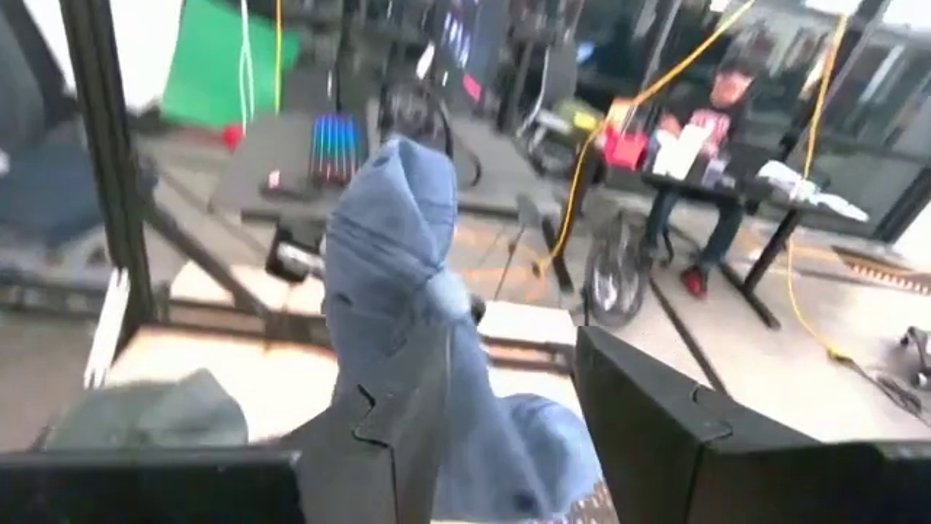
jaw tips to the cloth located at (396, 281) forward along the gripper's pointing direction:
66 mm
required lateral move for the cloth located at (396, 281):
left
